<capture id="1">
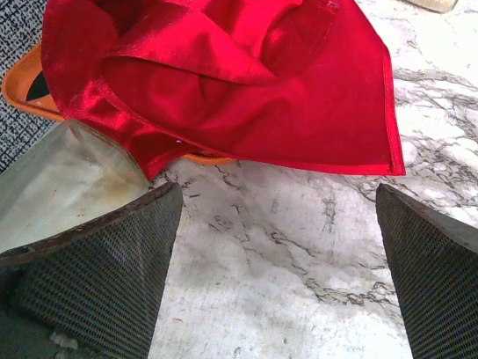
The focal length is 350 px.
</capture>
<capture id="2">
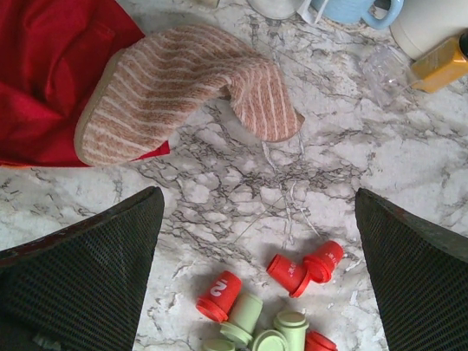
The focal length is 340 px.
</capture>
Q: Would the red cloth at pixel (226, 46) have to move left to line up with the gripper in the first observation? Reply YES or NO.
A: NO
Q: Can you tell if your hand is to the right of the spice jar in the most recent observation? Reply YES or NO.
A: NO
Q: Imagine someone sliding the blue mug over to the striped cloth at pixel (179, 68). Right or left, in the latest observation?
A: Left
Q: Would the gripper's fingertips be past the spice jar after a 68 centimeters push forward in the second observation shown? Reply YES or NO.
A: YES
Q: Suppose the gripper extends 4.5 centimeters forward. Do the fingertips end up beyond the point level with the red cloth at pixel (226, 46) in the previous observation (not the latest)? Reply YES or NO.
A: NO
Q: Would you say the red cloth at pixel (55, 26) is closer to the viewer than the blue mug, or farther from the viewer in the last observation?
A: Closer
